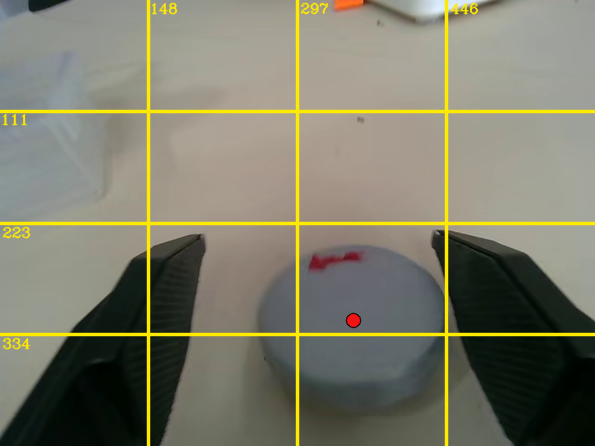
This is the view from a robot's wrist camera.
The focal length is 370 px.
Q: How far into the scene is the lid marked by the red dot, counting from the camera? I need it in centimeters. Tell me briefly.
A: That's 8.3 cm.
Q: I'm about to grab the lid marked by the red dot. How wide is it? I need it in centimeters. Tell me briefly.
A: Around 4.2 cm across.
